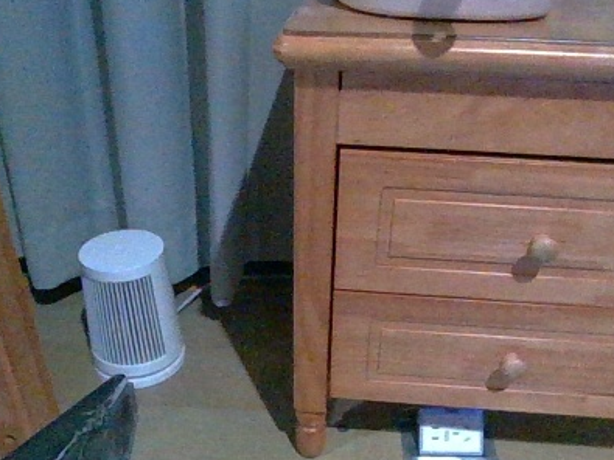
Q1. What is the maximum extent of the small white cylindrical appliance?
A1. 219 millimeters

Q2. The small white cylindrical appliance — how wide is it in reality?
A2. 115 millimeters

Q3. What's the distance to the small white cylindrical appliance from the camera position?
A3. 834 millimeters

